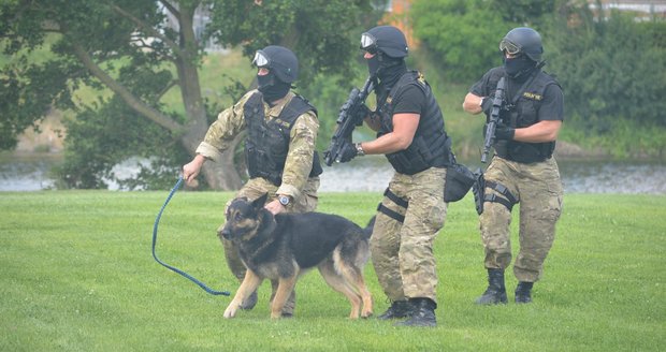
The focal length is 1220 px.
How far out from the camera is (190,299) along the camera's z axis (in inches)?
469

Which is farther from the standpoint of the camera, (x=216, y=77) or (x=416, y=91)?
(x=216, y=77)

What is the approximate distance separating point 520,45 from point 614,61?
51365 millimetres

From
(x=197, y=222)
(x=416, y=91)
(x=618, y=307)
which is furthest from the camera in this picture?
(x=197, y=222)

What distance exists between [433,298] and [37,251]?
21.5 feet

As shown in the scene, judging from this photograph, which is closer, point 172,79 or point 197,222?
point 197,222

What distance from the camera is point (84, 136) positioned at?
36.5 meters

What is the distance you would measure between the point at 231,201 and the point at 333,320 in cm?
143

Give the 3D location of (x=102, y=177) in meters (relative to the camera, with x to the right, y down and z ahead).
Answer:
(-7.20, 0.05, 38.09)

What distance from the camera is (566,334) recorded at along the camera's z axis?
10.2m

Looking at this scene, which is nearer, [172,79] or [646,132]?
[172,79]

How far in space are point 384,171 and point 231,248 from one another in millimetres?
34859

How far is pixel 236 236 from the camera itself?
10188mm

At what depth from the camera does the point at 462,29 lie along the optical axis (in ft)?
231

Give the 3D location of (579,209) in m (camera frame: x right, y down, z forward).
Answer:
(4.24, 0.58, 20.97)

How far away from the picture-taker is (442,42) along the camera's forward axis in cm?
7081

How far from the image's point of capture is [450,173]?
1020 cm

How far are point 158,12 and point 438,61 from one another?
37.0 meters

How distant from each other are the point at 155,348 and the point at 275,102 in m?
2.60

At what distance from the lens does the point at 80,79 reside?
125 feet

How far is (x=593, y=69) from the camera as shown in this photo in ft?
198

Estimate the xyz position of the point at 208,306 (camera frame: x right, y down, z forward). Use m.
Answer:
(-1.18, 1.24, 11.55)

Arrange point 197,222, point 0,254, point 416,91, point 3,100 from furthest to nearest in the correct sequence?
1. point 3,100
2. point 197,222
3. point 0,254
4. point 416,91
